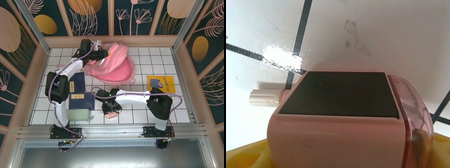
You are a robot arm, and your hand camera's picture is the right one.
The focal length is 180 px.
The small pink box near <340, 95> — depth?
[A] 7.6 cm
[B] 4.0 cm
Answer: A
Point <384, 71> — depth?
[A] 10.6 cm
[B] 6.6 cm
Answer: A
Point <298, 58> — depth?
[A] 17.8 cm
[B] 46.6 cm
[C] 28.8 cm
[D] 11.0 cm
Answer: D
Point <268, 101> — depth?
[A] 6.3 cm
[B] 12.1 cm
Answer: B
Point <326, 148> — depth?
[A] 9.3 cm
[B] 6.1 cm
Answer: B
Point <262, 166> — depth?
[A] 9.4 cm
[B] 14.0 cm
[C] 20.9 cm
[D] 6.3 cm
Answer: D
